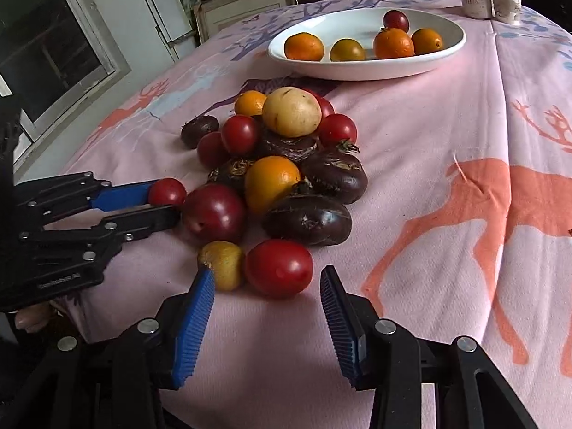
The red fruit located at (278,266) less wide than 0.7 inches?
Nope.
